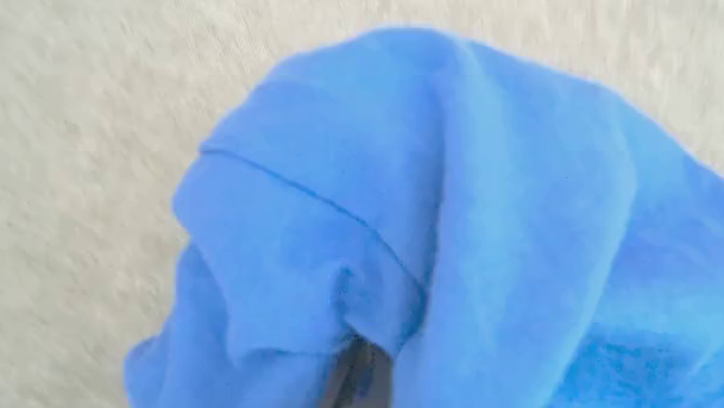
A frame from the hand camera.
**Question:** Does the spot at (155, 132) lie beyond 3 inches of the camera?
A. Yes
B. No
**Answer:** A

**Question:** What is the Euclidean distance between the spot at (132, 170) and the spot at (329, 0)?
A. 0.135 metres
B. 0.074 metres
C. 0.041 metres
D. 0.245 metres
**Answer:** B

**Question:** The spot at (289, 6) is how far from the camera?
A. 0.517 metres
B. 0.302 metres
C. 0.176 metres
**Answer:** C

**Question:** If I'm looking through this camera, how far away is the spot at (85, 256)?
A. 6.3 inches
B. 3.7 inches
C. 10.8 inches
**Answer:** A

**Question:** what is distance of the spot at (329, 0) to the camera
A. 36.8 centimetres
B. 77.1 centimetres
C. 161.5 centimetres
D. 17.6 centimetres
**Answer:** D

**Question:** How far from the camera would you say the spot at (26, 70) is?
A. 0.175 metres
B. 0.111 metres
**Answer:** A

